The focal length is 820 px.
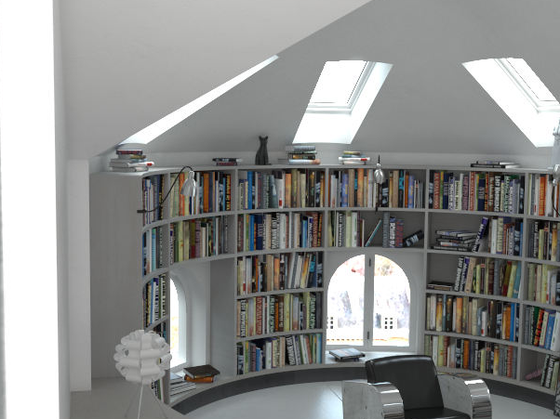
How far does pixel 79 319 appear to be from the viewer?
5.21 metres

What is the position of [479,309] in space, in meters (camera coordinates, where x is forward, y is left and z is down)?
(7.52, -1.82, 0.92)

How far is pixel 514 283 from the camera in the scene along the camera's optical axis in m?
7.35

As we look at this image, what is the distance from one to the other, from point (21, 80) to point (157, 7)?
116 centimetres

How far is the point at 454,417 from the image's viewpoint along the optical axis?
5.60 metres

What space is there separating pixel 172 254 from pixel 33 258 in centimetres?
405

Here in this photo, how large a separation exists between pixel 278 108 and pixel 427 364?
2.51 metres

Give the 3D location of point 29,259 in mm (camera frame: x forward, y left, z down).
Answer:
(2572, 783, 157)

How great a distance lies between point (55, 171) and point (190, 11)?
1.30 m

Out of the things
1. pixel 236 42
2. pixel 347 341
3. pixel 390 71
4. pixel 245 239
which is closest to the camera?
pixel 236 42

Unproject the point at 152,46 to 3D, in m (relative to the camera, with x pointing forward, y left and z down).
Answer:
(3.86, 0.60, -0.76)

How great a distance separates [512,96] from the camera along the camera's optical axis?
7.03 metres

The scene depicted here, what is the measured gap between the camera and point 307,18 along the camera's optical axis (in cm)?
373

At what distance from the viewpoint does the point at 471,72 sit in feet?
21.9

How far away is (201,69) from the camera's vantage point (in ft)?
13.5

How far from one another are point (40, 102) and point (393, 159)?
18.9 ft

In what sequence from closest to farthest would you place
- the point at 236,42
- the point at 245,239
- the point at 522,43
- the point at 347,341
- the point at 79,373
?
1. the point at 236,42
2. the point at 79,373
3. the point at 522,43
4. the point at 245,239
5. the point at 347,341

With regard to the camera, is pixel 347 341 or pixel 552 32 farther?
pixel 347 341

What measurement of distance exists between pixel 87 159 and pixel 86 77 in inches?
43.5

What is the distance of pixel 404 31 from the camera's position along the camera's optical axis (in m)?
6.39

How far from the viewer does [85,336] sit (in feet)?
17.2

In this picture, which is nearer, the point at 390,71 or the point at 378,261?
the point at 390,71

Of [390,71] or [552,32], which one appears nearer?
[552,32]
